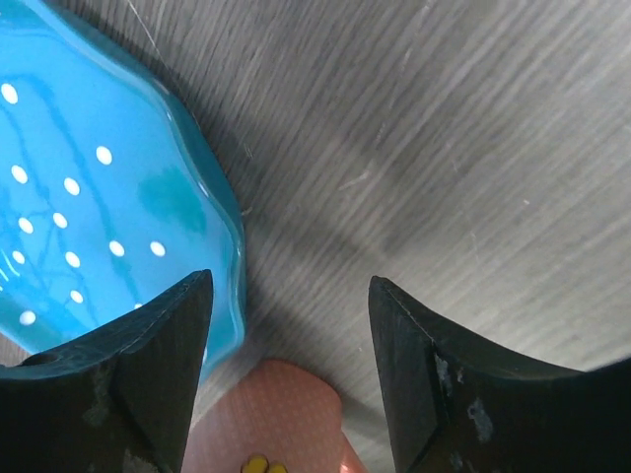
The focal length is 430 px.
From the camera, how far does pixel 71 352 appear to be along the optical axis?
0.078m

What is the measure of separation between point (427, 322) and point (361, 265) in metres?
0.067

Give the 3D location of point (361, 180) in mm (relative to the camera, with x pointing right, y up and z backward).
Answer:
(16, 19, -148)

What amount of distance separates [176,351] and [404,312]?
0.058m

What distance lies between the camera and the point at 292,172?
15.4cm

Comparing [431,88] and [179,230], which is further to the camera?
[179,230]

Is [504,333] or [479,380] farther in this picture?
[504,333]

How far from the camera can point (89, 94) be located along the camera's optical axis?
0.493 feet

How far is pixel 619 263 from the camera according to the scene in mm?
136

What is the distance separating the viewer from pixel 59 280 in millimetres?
218

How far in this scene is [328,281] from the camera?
0.572ft

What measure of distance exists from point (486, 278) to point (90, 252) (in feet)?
0.570

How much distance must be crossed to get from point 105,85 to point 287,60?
0.066m

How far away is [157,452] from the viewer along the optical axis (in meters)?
0.092

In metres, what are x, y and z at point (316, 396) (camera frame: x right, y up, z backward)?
(0.000, -0.073, -0.194)

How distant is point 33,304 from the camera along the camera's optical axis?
234 millimetres

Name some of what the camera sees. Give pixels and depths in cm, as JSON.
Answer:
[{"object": "teal-blue plate", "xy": [24, 177], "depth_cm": 18.4}]

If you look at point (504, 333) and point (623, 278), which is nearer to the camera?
point (623, 278)
